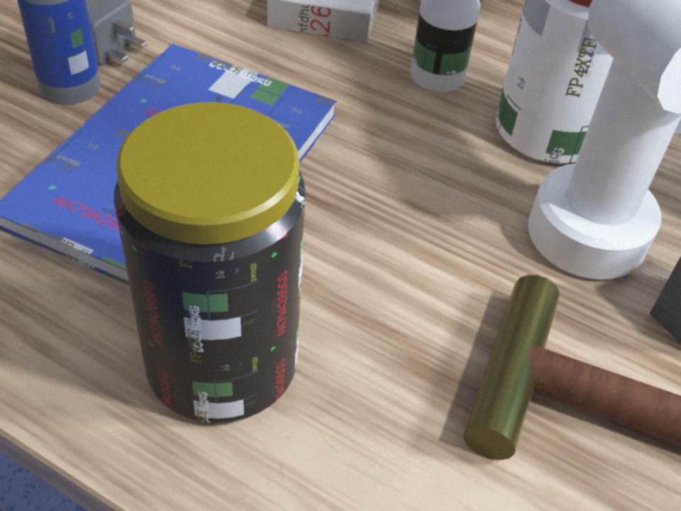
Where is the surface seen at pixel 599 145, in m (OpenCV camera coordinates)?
(0.145, -0.062, 0.478)

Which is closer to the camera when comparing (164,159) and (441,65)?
(164,159)

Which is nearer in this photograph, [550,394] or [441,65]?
[550,394]

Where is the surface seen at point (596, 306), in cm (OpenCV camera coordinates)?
(15.5, 3.1, 51.3)

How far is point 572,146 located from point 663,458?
225 mm

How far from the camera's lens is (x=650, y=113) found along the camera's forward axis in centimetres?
44.8

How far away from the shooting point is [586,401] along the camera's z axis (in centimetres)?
44.8

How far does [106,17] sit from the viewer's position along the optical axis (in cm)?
61.8

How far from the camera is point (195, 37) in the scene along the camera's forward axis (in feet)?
2.202

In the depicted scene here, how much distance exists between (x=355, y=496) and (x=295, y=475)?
32 millimetres

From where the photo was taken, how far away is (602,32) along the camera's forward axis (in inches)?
17.44

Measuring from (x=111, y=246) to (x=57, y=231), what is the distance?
3.5cm

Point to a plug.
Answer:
[112,29]

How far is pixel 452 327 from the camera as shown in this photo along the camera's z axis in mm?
496

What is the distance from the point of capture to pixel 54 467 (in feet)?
1.386

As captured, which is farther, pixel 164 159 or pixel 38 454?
pixel 38 454

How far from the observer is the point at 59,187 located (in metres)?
0.531

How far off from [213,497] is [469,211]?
25.3 cm
